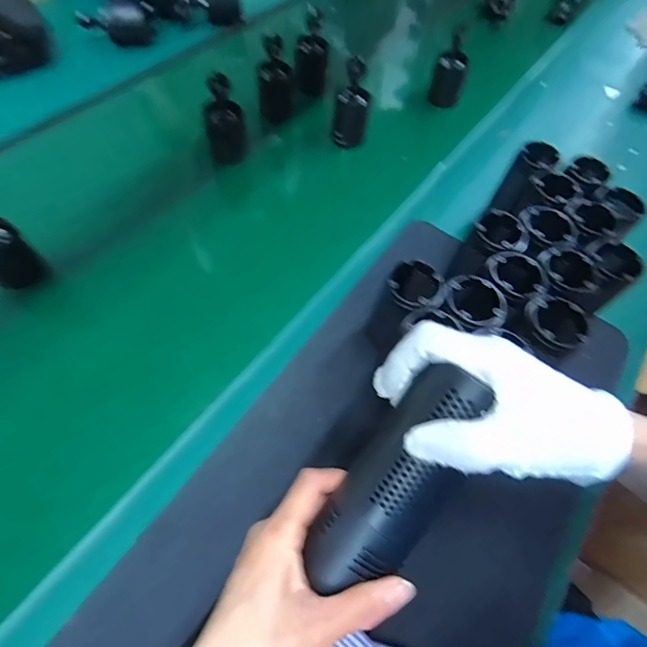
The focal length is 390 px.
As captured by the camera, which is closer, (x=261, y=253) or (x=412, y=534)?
(x=412, y=534)

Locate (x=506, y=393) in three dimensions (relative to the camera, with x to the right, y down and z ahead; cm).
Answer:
(10.4, 4.0, 22.1)

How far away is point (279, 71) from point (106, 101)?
0.38 m

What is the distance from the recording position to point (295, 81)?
67.1cm

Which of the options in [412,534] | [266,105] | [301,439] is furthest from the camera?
[266,105]

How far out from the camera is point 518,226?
39.5 centimetres

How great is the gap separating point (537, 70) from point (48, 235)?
95.7cm

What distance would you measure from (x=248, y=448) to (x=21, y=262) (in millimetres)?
340

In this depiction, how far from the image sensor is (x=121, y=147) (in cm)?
78.2

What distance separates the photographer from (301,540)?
224mm

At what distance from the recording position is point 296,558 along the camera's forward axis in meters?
0.22

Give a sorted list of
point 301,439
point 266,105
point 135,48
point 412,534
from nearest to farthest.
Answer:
point 412,534
point 301,439
point 266,105
point 135,48

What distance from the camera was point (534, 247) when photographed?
39.3 cm

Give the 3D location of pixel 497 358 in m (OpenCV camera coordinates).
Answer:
(0.104, 0.021, 0.233)

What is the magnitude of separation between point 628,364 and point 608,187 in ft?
0.68

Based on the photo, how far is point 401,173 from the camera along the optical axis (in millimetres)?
636

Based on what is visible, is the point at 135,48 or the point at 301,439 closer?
the point at 301,439

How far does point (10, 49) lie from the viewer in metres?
0.66

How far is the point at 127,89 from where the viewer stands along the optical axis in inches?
29.36

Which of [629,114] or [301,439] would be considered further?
[629,114]

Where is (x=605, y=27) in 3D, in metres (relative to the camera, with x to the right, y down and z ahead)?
(0.639, -0.673, 0.884)

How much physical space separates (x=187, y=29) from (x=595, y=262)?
0.79 m

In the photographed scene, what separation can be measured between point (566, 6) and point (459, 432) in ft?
3.71
